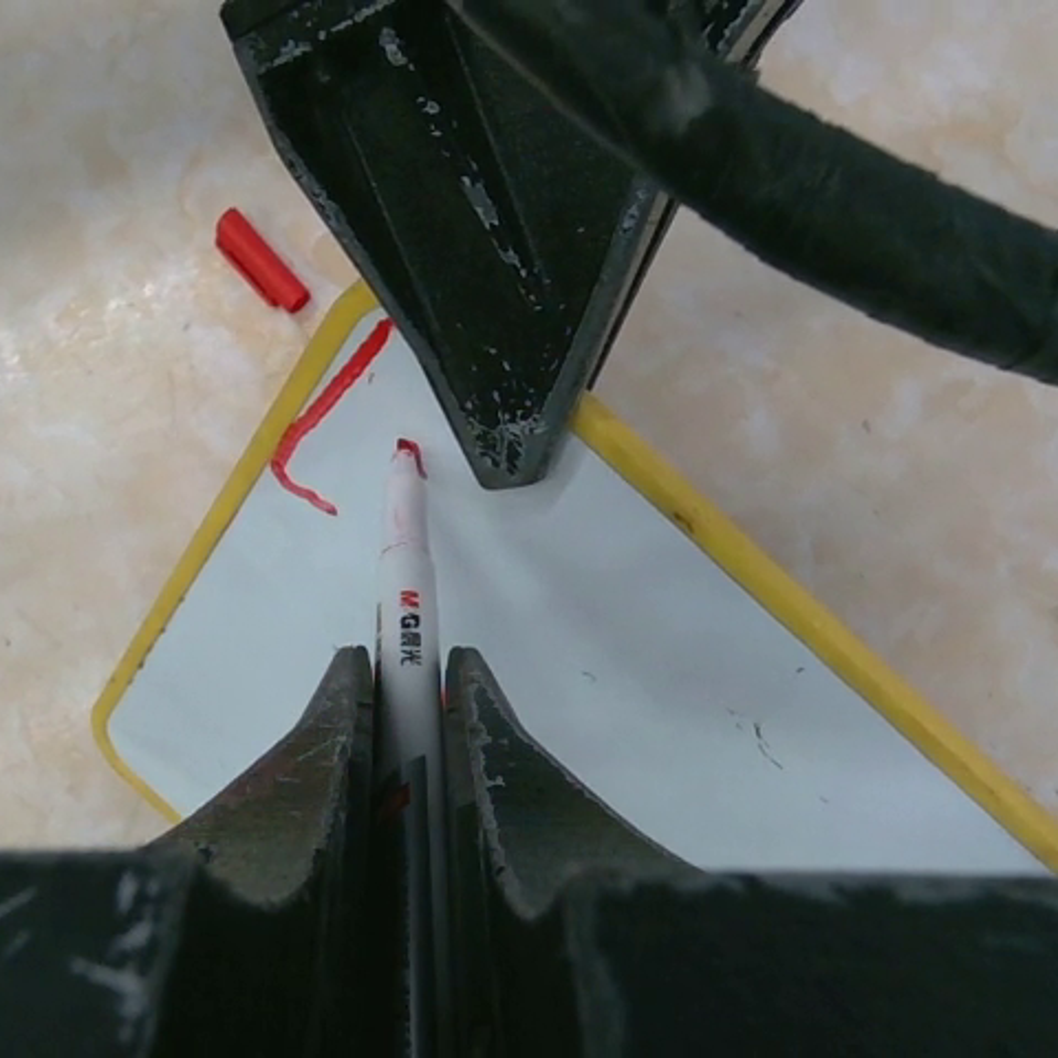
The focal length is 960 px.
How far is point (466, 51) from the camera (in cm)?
12.9
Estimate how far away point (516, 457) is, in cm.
16.5
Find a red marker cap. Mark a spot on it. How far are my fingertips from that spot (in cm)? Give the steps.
Where the fingertips would meet: pixel (419, 668), depth ≈ 14.9 cm
Red marker cap: pixel (247, 252), depth ≈ 33.9 cm
Ahead = object depth - fingertip depth = 33.9 - 14.9 = 19.0 cm
Right of the fingertips ≈ -6.6 cm
Down from the fingertips ≈ -12.2 cm
Straight-line distance = √(ahead² + right² + down²) = √(19.0² + (-6.6)² + (-12.2)²) = 23.5 cm
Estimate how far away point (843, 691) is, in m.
0.167
